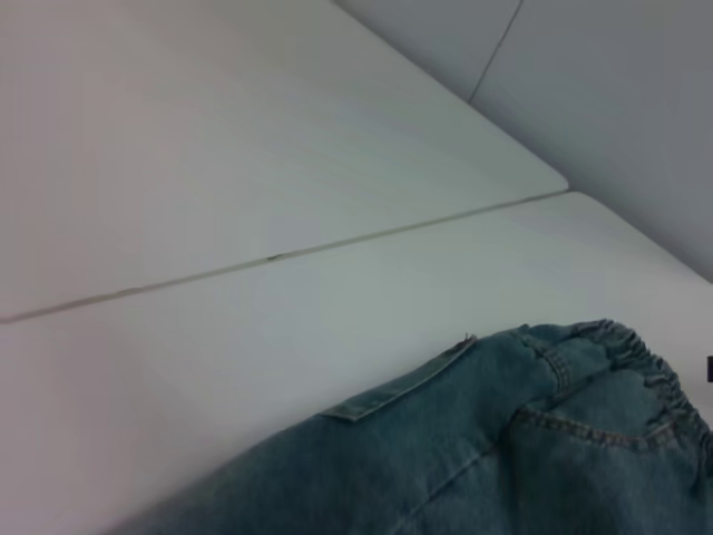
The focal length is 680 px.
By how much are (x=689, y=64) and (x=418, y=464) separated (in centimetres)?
55.6

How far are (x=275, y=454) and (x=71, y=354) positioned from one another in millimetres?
118

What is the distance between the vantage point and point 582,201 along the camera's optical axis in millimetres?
767

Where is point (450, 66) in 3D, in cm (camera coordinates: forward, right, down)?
(88.2, 13.1, -26.5)

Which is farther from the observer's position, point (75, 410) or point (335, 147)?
point (335, 147)

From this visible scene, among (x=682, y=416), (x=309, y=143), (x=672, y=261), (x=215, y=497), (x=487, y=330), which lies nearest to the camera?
(x=215, y=497)

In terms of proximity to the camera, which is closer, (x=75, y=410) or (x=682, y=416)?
(x=75, y=410)

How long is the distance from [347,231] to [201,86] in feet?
0.715

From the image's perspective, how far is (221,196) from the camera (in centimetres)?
50.2

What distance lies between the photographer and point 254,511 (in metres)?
0.293

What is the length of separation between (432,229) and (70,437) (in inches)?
14.09

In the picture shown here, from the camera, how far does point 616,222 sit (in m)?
0.754

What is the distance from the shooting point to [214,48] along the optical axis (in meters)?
0.710

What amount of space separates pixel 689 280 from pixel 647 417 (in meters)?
0.380

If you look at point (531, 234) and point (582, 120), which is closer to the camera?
point (531, 234)

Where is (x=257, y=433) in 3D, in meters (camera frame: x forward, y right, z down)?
(0.350, -0.047, 0.083)

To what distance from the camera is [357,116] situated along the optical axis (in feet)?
2.342

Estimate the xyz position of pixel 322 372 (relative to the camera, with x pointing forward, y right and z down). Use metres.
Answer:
(0.400, -0.016, 0.060)

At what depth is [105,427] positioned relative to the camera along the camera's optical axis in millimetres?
319

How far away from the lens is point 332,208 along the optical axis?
54.9 cm

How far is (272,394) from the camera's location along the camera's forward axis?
37.3cm

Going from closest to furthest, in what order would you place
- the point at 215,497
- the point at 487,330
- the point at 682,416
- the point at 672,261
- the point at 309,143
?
1. the point at 215,497
2. the point at 682,416
3. the point at 487,330
4. the point at 309,143
5. the point at 672,261

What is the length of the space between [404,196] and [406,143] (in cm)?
11.4
